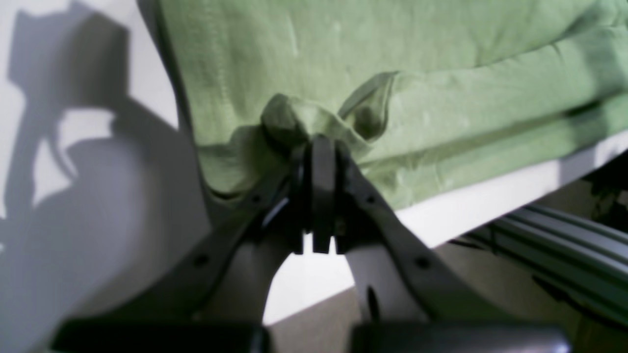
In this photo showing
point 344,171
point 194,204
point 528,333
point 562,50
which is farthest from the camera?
point 562,50

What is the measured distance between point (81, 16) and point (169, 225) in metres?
0.099

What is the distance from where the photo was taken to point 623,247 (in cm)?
23.9

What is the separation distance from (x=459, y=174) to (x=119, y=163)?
0.208 metres

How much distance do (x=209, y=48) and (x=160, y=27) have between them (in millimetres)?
21

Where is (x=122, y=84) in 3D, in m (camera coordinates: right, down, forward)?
(-0.087, -0.042, 0.116)

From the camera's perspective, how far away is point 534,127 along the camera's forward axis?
0.692 ft

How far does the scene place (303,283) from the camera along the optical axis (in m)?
0.177

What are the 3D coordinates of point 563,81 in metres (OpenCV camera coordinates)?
(0.185, -0.074, 0.199)

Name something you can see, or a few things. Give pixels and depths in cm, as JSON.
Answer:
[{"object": "table", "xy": [481, 206], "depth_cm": 21.3}, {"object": "T-shirt", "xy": [441, 74], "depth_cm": 17.2}]

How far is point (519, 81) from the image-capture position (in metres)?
0.189

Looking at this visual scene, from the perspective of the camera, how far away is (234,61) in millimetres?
128

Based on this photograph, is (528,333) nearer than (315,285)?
Yes

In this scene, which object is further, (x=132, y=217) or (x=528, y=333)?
(x=132, y=217)

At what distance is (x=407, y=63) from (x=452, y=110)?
0.043 metres

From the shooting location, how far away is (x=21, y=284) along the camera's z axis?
0.124 m

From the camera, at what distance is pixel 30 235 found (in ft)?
0.394

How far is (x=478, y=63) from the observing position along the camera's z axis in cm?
18.3
